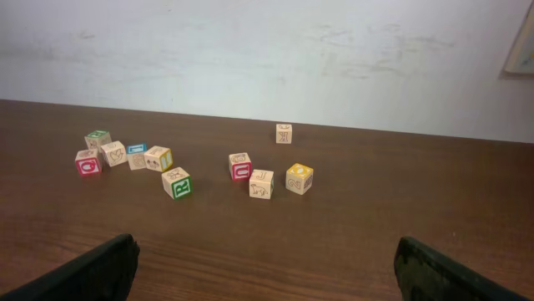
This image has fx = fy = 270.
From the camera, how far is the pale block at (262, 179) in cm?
Depth: 37.7 cm.
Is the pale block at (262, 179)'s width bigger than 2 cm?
Yep
